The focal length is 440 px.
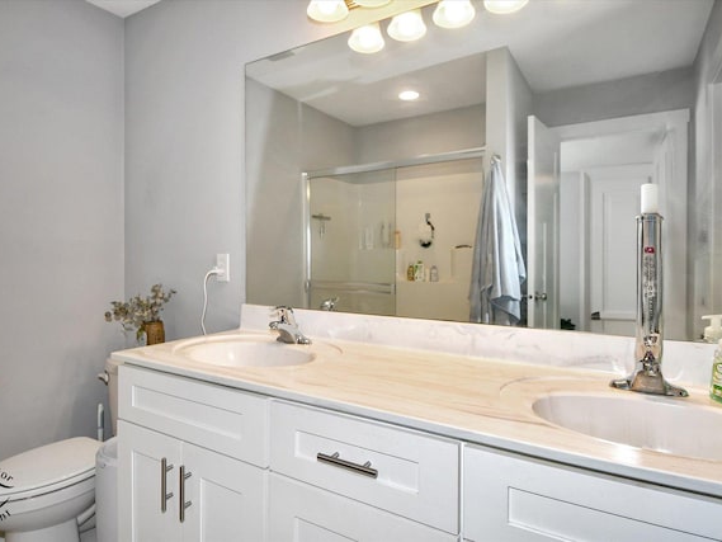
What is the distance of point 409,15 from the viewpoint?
1.39 metres

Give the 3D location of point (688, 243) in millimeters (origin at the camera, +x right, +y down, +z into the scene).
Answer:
(760, -65, 1039)

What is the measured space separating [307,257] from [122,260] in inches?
45.7

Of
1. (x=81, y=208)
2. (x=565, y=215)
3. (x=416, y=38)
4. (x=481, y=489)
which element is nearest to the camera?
(x=481, y=489)

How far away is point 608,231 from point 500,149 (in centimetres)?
36

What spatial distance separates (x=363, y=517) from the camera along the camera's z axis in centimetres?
83

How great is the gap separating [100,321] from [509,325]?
6.27ft

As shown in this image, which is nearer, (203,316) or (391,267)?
(391,267)

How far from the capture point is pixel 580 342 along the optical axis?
1134 millimetres

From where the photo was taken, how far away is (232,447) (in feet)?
3.34

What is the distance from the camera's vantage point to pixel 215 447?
3.45ft

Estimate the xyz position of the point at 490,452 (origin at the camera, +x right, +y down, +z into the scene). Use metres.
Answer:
(0.21, 0.29, 0.71)

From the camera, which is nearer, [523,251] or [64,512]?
[523,251]

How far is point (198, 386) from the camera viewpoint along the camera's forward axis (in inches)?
43.0

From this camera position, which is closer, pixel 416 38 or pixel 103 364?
pixel 416 38

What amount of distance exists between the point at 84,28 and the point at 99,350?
1540 millimetres

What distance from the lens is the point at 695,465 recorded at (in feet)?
2.01

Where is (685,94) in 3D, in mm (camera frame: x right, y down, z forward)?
(748, -407, 1030)

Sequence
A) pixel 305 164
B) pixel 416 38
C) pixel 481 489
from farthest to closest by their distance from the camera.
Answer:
pixel 305 164 → pixel 416 38 → pixel 481 489

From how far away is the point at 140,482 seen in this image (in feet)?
4.00

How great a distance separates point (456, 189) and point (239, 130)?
3.26 feet

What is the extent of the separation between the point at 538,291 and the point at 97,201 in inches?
79.2

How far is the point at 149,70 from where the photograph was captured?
82.4 inches
